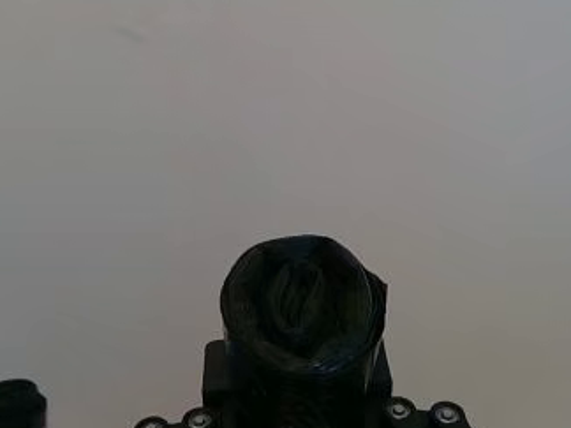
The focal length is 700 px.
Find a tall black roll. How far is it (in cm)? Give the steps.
Position in the image: (302, 302)
Opposite edges: (231, 373), (372, 369)
Span in pixels = √((372 - 231)² + (373 - 369)²) = 141 px
Physical span ≈ 2.8 cm
Distance from the camera = focal length · physical span / span in pixels = 700 · 2.8 / 141 = 13.9 cm
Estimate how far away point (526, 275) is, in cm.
40.8
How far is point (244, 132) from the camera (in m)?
0.467
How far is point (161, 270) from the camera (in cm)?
50.6
